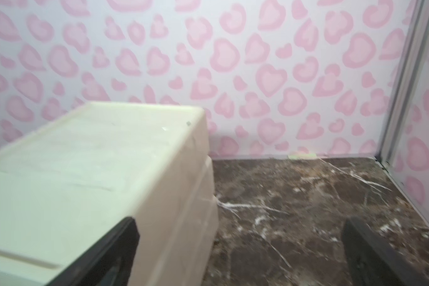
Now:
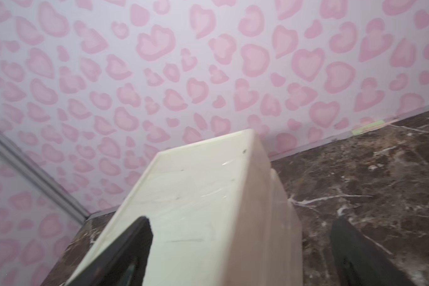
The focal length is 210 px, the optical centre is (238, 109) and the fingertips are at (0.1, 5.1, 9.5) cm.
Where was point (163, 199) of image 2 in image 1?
[80, 144]
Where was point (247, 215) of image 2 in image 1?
[172, 181]
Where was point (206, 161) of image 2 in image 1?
[140, 122]
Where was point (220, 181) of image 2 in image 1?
[153, 142]
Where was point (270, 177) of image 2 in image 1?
[205, 163]
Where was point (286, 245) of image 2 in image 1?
[197, 238]
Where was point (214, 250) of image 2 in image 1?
[123, 201]
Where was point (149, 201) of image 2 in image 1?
[62, 142]
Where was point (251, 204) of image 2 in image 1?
[179, 174]
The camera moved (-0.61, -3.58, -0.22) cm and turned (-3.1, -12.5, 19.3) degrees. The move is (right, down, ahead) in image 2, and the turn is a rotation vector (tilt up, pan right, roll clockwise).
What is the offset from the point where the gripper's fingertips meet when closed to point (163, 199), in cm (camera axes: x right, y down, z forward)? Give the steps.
Match in image 1: (80, 144)
Lens distortion: small, but non-square pixels can throw off triangulation
Estimated depth ≈ 26.0 cm
Right of the camera ≈ -9.3 cm
Down from the camera ≈ 10.4 cm
Offset = (right, down, depth) − fingertips = (-9.3, 10.4, 26.0) − (0.1, 5.1, 9.5) = (-9.4, 5.3, 16.5) cm
If I closed now, would that point be between the fingertips? no
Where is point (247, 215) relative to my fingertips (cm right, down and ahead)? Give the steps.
Match in image 1: (172, 181)
Lens distortion: small, but non-square pixels can throw off triangulation
Estimated depth ≈ 21.5 cm
Right of the camera ≈ 0.9 cm
Down from the camera ≈ 10.0 cm
Offset = (right, down, depth) − fingertips = (0.9, 10.0, 21.5) − (0.1, 5.1, 9.5) = (0.8, 4.9, 12.0) cm
If I closed now, would that point be between the fingertips? no
